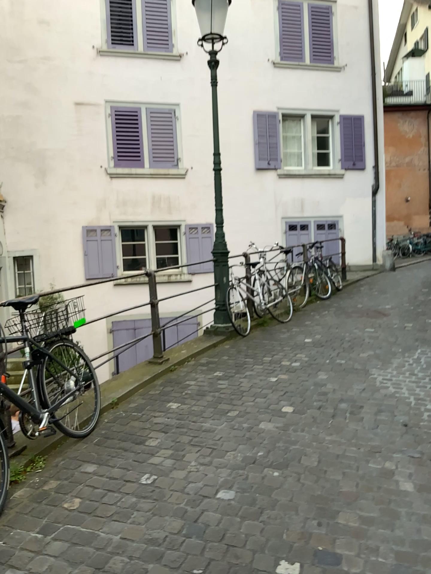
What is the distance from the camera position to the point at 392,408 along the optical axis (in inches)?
140

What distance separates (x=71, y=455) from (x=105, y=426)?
17.8 inches

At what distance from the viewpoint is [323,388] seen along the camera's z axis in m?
4.05

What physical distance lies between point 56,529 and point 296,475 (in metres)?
1.28

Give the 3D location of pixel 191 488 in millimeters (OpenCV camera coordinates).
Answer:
(-138, 1095, 2588)

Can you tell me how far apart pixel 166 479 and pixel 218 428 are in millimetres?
730

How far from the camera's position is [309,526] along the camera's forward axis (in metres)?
2.24

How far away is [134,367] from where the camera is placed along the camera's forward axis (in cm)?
484

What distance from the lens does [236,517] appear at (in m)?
2.32

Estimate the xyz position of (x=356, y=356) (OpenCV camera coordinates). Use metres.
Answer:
(1.41, 0.71, 4.83)

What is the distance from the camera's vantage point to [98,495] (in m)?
2.55

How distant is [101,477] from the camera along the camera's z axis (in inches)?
107

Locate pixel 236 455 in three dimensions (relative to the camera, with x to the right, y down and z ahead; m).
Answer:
(0.12, 1.04, 2.95)

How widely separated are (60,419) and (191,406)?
3.19 ft

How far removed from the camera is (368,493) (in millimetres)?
2498

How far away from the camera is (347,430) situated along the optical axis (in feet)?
10.6
